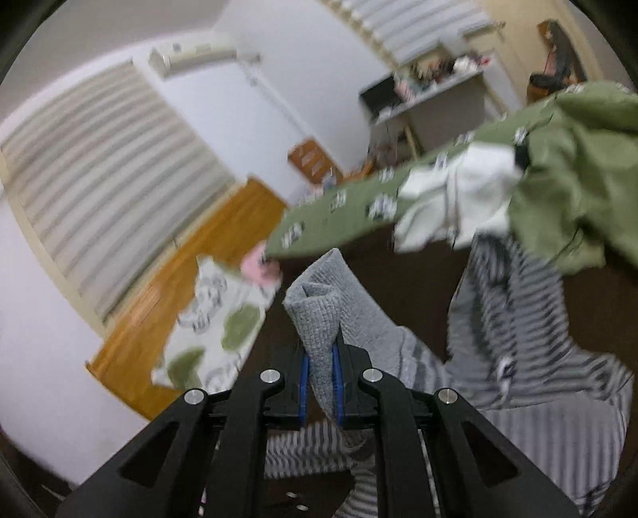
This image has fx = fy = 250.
the surface at <293, 225> distance from lens (centimetres) = 104.6
the surface at <369, 148> rearward offset from the surface at <293, 358> (centimetres) = 188.1
the surface at <319, 474> camera range (centimetres) = 33.7
camera depth of the surface at <278, 243> (centimetres) = 101.4
the surface at <444, 141> depth (centimetres) = 160.4
camera depth of the surface at <301, 265> (centimetres) = 97.9
straight-line distance the surface at <293, 225> to the surface at <444, 141> (centimetres) = 150.7
Euclidean distance the surface at <319, 474> to the surface at <293, 358> (centimetres) = 43.1
